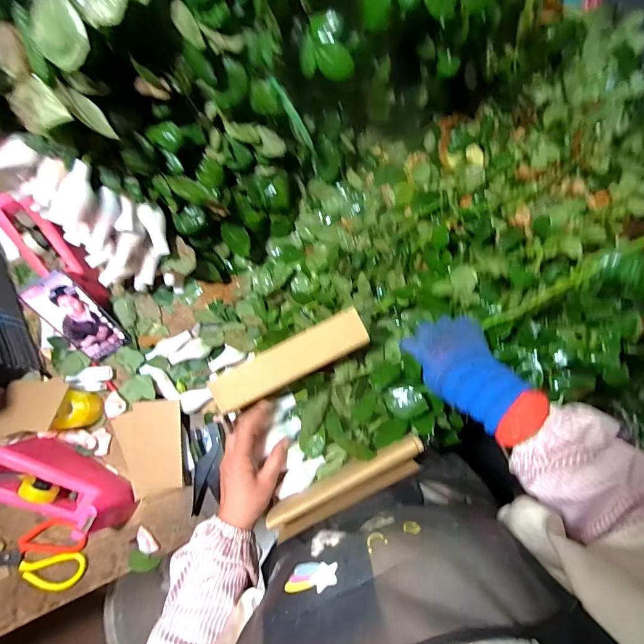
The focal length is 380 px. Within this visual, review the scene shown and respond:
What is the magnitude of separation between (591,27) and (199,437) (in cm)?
99.8

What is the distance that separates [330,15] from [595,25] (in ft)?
1.865

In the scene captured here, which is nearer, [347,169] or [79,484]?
[79,484]

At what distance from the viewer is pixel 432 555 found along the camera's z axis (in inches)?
10.46

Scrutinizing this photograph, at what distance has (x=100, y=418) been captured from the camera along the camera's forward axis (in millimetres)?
628

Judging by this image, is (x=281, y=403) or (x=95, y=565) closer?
(x=281, y=403)

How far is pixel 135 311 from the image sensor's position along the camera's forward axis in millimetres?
655

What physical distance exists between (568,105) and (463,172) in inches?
9.62

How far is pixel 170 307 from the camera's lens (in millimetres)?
677

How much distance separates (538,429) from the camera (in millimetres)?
370

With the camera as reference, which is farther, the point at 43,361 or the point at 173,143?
the point at 43,361

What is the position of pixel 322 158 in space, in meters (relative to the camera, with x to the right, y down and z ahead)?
(0.000, -0.276, 0.658)

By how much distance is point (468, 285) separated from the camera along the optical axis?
57.4cm

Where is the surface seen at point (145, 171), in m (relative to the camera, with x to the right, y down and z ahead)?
(-0.224, -0.189, 0.483)

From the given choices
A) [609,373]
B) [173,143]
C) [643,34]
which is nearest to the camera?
[173,143]

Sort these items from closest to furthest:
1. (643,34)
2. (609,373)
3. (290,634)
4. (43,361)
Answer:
1. (290,634)
2. (609,373)
3. (43,361)
4. (643,34)

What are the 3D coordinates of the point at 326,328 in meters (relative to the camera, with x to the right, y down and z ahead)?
(0.006, 0.010, 0.483)

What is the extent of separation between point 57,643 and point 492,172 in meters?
2.020

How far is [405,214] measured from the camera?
0.687 metres

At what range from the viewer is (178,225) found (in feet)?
1.816

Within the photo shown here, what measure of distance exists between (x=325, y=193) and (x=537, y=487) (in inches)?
21.69

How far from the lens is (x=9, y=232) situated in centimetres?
59.2

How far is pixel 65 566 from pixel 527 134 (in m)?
1.096
